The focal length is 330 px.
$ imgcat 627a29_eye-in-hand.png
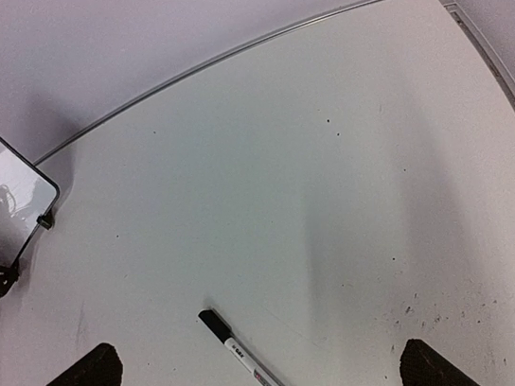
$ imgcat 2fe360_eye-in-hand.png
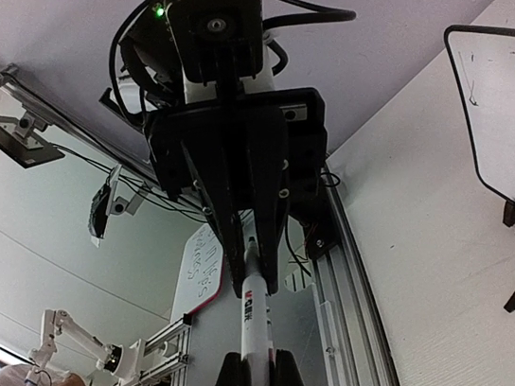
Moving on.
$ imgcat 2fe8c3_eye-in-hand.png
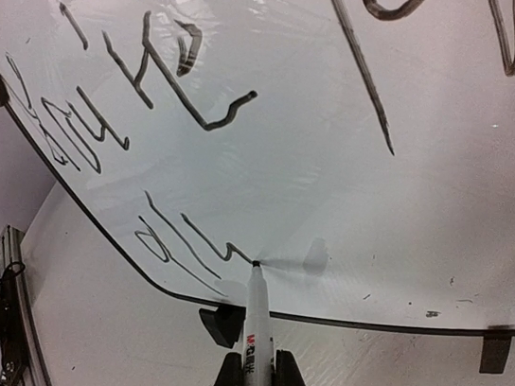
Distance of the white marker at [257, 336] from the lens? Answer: 4 in
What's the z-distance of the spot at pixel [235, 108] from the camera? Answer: 3 in
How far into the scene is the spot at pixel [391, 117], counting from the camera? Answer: 3 in
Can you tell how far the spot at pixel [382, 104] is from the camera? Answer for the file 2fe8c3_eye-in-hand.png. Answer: 3 in
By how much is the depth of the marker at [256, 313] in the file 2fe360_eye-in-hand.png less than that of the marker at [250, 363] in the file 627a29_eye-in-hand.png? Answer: 7 in
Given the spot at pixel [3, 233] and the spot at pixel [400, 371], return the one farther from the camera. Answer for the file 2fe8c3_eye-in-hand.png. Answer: the spot at pixel [3, 233]
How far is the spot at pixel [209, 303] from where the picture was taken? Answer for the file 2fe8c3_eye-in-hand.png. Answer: 8 in
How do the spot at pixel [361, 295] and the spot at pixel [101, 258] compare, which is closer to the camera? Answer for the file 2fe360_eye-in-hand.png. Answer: the spot at pixel [361, 295]
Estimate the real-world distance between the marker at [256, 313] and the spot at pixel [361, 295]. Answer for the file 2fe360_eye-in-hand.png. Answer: 15 in
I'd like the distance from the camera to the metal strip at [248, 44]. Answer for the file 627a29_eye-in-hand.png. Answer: 20 in
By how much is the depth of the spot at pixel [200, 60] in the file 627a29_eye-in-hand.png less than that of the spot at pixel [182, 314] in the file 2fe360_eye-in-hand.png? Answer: 12 in
